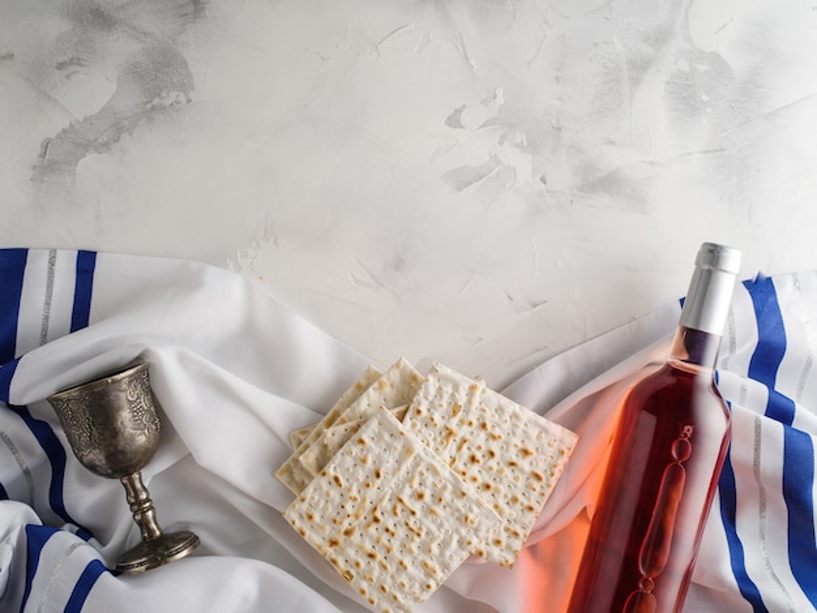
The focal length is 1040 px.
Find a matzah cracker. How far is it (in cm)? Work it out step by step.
Location: (492, 450)
Opposite edges: (432, 369), (539, 513)
Size in pixels = sqrt((539 - 432)**2 + (513 - 369)**2) = 179 px
Actual size ~ 12.5 cm
Depth = focal length * actual size / size in pixels = 1040 * 12.5 / 179 = 72.6 cm
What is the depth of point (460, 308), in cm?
76.7
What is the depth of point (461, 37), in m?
0.755
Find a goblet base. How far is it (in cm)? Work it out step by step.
Location: (157, 552)
Opposite edges: (116, 566), (197, 536)
Size in pixels = sqrt((197 - 116)**2 + (566 - 536)**2) = 86 px
Actual size ~ 5.9 cm
Depth = focal length * actual size / size in pixels = 1040 * 5.9 / 86 = 71.3 cm
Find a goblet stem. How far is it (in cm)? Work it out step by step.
Location: (141, 506)
Opposite edges: (129, 475), (153, 538)
Size in pixels = sqrt((153 - 129)**2 + (538 - 475)**2) = 67 px
Actual size ~ 4.7 cm
Depth = focal length * actual size / size in pixels = 1040 * 4.7 / 67 = 73.0 cm
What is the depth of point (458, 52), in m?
0.756
